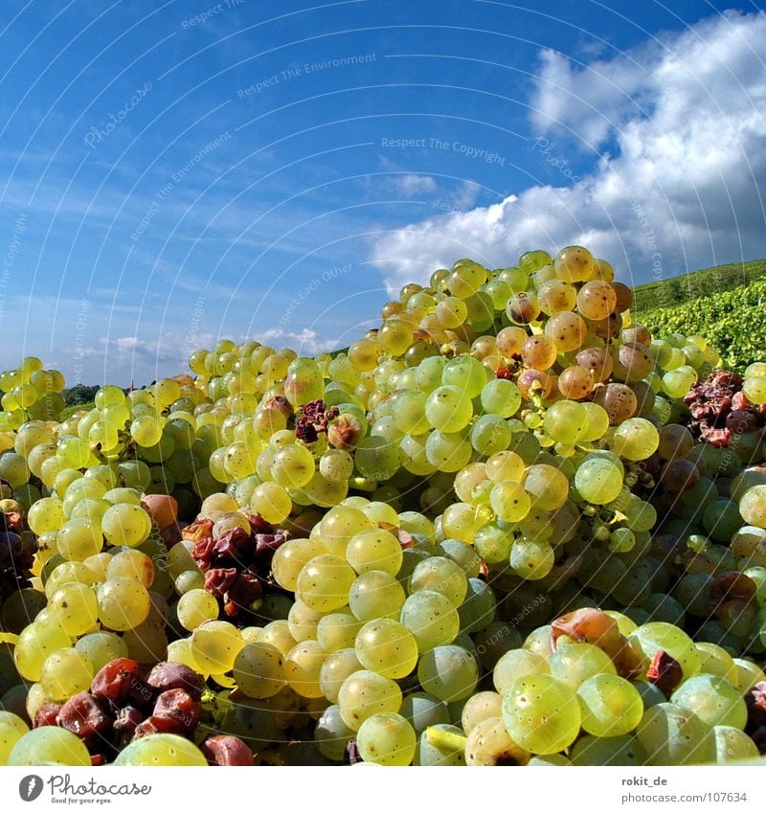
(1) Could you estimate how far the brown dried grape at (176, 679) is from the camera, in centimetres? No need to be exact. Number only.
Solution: 25
